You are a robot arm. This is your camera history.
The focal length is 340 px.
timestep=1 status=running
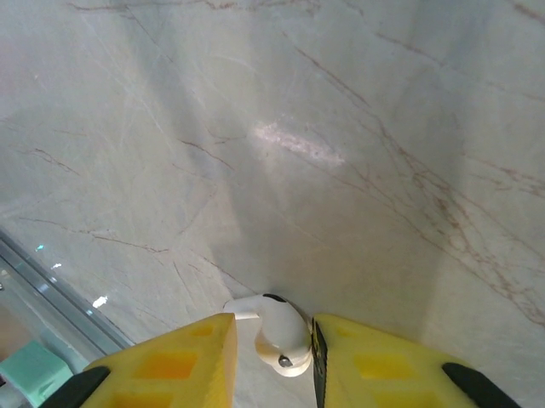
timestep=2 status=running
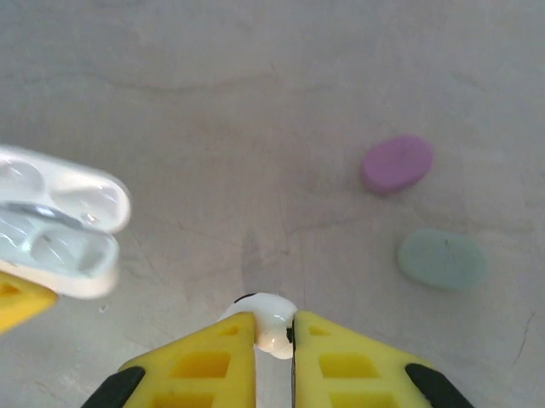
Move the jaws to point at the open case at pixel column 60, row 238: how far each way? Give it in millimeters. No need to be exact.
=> 79 millimetres to the left, 7 millimetres up
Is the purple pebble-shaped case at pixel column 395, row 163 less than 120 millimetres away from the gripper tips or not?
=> no
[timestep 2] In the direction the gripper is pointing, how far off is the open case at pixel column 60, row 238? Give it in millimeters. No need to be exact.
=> 37 millimetres
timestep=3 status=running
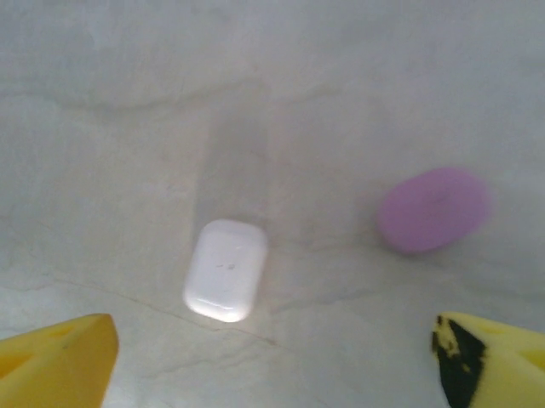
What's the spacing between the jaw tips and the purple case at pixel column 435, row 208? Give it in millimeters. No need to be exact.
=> 129 millimetres
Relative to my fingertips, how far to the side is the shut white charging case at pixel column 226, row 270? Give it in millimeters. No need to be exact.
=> 27 millimetres to the left
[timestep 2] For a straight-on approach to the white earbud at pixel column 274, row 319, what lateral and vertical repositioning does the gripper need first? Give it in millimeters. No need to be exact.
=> 0 millimetres to the right, 3 millimetres up
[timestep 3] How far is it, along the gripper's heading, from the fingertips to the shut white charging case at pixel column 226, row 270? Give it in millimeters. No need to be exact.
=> 94 millimetres
